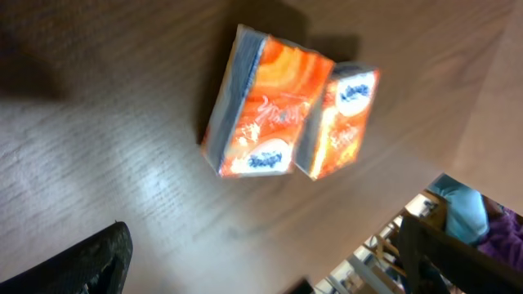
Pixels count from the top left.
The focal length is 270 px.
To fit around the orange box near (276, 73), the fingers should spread 2.0in.
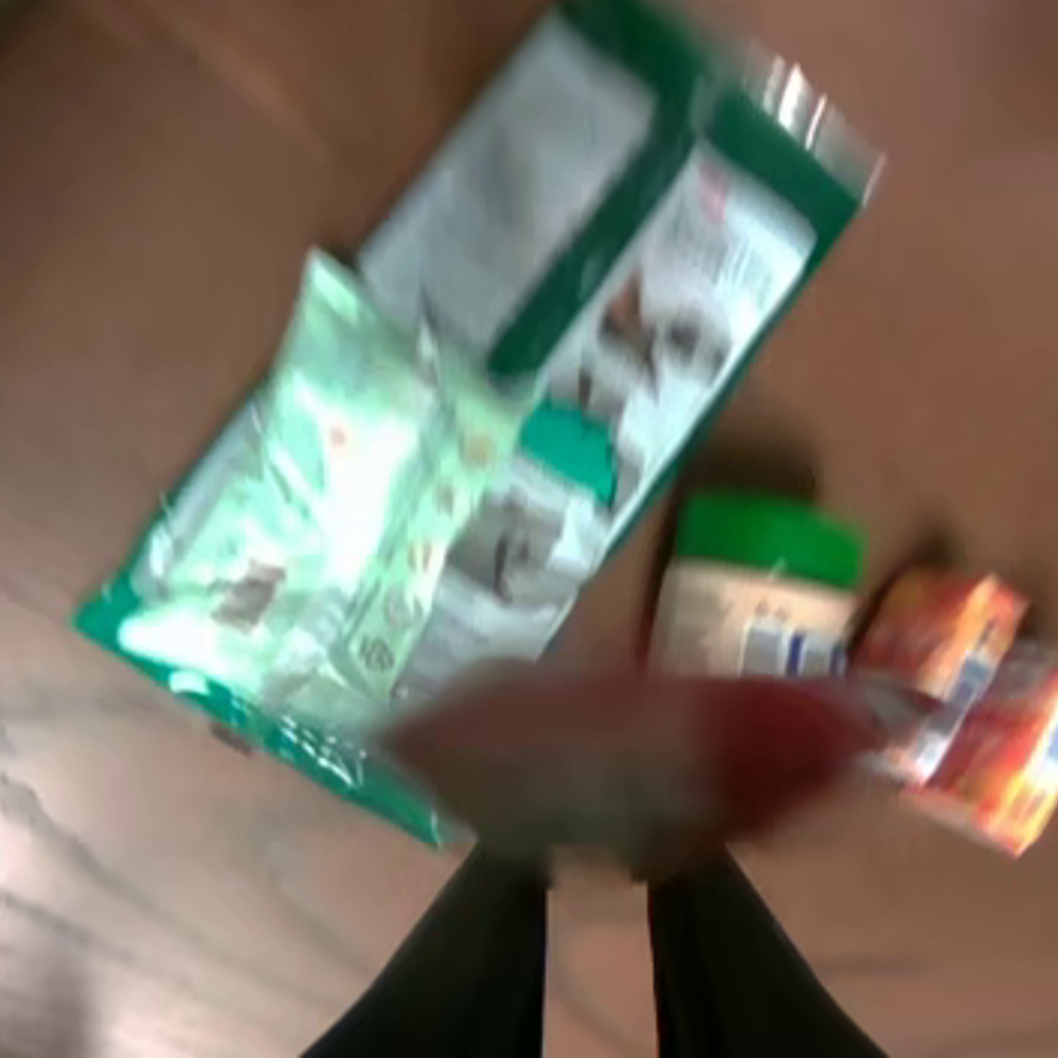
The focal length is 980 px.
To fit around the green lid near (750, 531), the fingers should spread 1.0in.
